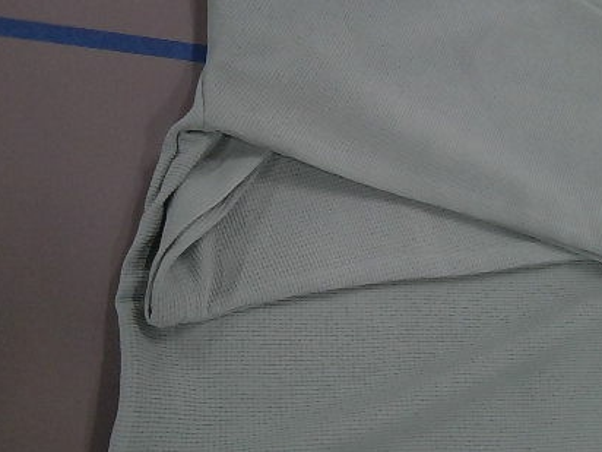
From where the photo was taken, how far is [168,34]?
1.171ft

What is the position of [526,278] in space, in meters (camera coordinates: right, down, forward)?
(0.121, 0.028, 0.356)

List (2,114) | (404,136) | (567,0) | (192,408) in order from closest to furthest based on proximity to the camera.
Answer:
1. (192,408)
2. (2,114)
3. (404,136)
4. (567,0)

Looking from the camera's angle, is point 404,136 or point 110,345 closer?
point 110,345

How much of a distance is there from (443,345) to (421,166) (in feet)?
0.31

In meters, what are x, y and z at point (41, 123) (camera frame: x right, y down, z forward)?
(-0.122, -0.048, 0.332)

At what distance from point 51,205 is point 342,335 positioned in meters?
0.15

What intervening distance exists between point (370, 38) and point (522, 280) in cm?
15.5

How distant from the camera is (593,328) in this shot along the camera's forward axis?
356 mm

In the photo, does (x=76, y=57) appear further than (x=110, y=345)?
Yes

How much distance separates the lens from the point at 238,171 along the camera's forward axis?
0.34 metres

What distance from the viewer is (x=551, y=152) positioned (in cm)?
37.6

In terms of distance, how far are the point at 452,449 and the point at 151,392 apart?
5.75 inches

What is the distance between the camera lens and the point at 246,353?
31.9 centimetres

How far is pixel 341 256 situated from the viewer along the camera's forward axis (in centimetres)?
33.9

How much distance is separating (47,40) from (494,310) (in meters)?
0.26

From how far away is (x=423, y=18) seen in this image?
38.5cm

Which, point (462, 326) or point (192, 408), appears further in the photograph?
point (462, 326)

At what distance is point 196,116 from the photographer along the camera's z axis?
0.33 meters

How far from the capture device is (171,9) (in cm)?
36.1

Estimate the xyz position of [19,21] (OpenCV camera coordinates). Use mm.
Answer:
(-137, -99, 343)

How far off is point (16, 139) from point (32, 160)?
0.01 metres

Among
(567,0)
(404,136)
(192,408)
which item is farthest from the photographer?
(567,0)
